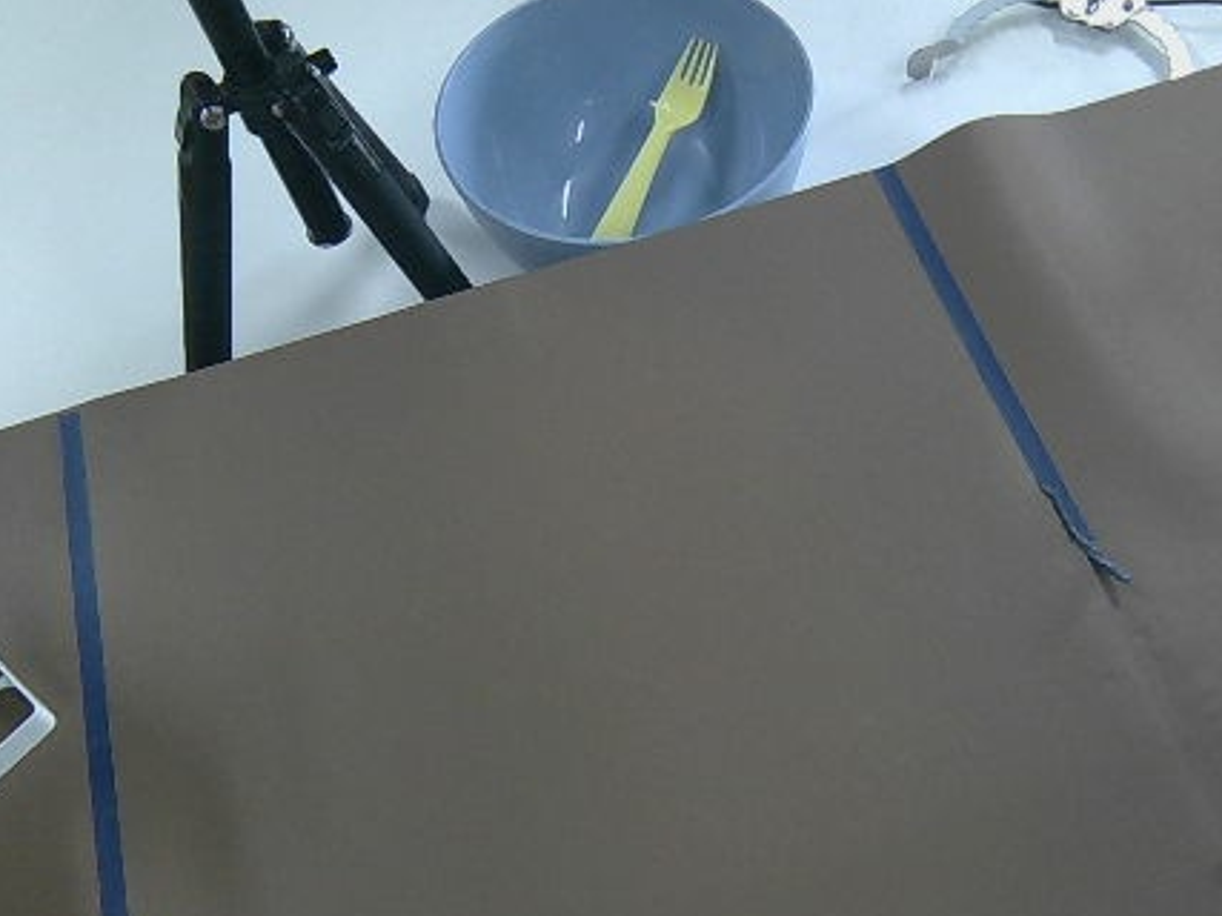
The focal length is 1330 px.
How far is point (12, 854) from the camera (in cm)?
51.0
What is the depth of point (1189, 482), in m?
0.544
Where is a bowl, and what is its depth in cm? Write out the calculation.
Location: (545, 95)
Opposite edges: (442, 158), (805, 51)
Size in pixels = sqrt((805 - 442)^2 + (158 - 51)^2) = 378 px
True size ≈ 19.3 cm
Depth = focal length * true size / size in pixels = 1330 * 19.3 / 378 = 67.9 cm
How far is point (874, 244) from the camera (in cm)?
61.2
